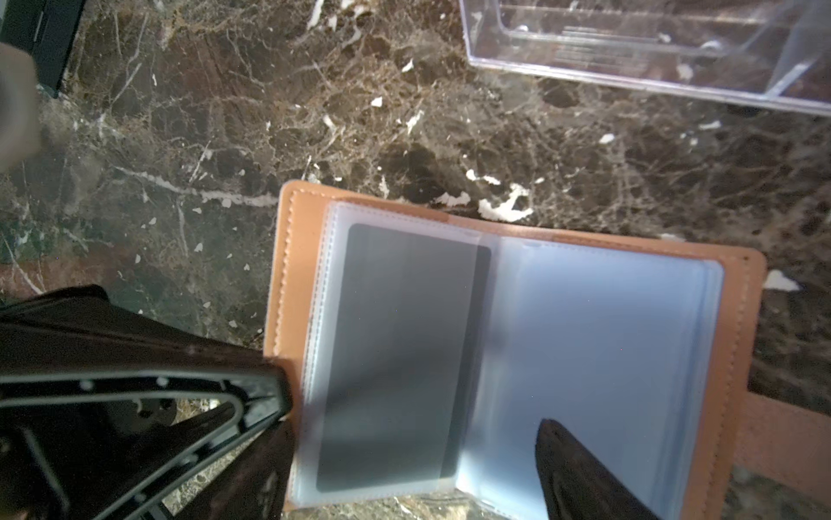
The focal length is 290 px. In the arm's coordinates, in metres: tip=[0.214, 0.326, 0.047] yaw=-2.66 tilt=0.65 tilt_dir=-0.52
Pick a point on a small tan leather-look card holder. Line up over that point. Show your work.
Small tan leather-look card holder: at (633, 336)
Where the gripper would land: (418, 427)
Error right in the image ~ 0.067 m
Error up in the image ~ 0.029 m
Image right, in the arm's axes = (cos(yaw), sin(yaw)) = (cos(-2.66), sin(-2.66)) = (-0.886, -0.463)
Image up, in the arm's axes = (-sin(yaw), cos(yaw)) = (0.463, -0.886)
Move = error right * image right + error up * image up = 0.067 * (-0.886, -0.463) + 0.029 * (0.463, -0.886) = (-0.046, -0.057) m
Goal = tip + move = (0.214, 0.326) + (-0.046, -0.057) = (0.168, 0.269) m
Distance to move = sqrt((-0.046)**2 + (-0.057)**2) = 0.073 m
Lined up to begin with (within 0.02 m)? 0.073 >= 0.02, so no
